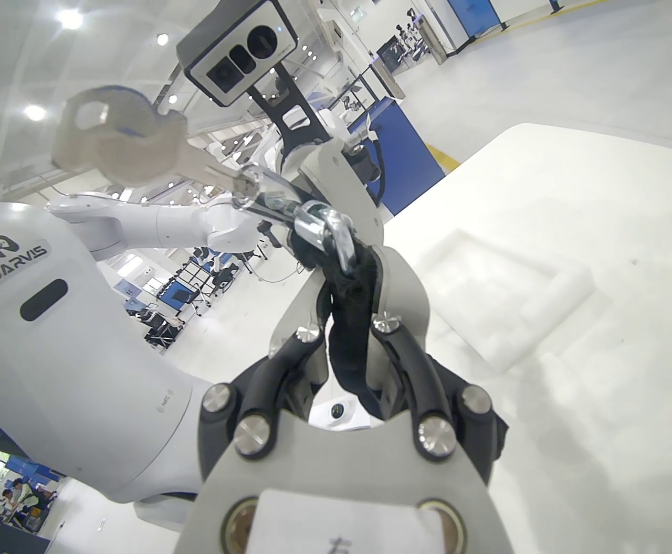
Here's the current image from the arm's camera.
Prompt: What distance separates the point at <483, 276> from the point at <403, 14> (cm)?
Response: It comes to 706.3 centimetres.

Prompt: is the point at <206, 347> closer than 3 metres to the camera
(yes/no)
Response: No.

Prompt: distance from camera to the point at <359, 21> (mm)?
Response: About 5297 millimetres from the camera.

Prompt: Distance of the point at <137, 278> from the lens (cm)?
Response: About 527.5 centimetres from the camera.

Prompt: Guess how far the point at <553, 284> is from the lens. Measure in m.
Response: Close to 0.296 metres.

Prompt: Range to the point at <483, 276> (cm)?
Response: That's 41.1 centimetres.

